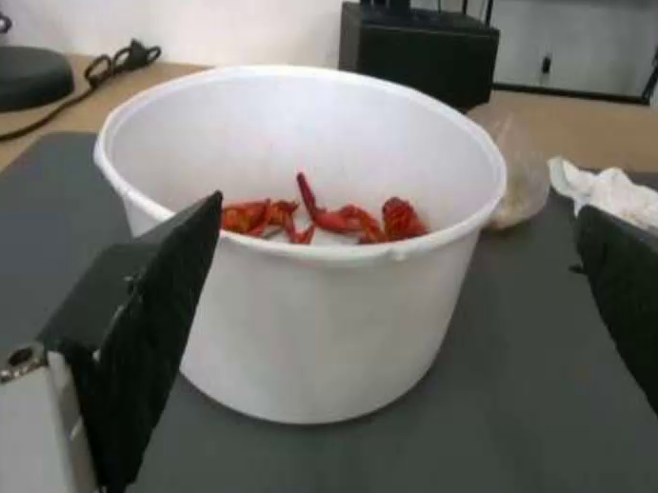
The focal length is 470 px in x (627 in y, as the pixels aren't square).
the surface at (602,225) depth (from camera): 10.8 cm.
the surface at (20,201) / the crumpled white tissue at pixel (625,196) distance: 53.6 cm.
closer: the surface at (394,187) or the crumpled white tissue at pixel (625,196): The surface at (394,187).
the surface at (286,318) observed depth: 20.2 cm.
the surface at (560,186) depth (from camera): 46.3 cm.
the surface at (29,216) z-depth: 36.9 cm.
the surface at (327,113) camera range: 37.7 cm.
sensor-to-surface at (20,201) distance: 38.5 cm.
